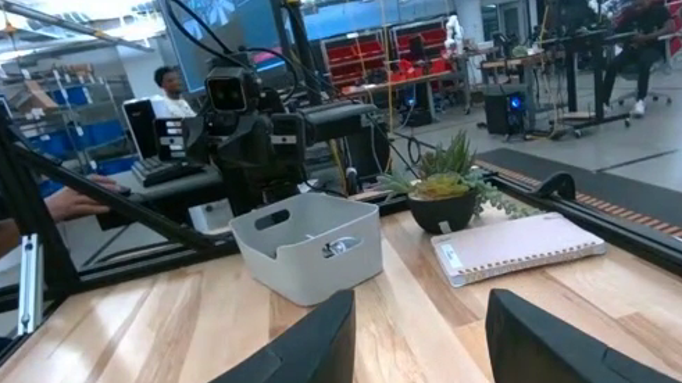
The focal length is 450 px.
With respect to the gripper tips, the lateral displacement of the white notebook is 11.7 centimeters to the right.
Projected onto the approach axis, the distance from the fingertips to the white notebook comes to 40.1 centimeters.
